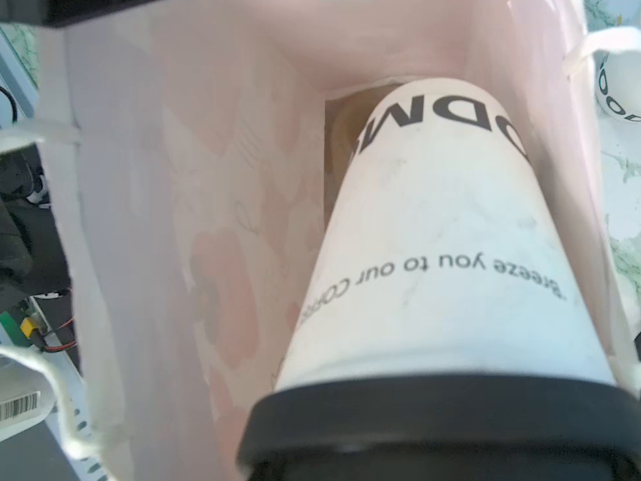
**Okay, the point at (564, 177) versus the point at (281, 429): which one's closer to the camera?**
The point at (281, 429)

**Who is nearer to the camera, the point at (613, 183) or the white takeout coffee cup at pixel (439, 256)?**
The white takeout coffee cup at pixel (439, 256)

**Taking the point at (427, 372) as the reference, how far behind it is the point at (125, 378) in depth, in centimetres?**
About 6.0 cm

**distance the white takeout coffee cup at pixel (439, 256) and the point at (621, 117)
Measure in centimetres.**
About 32.9 cm

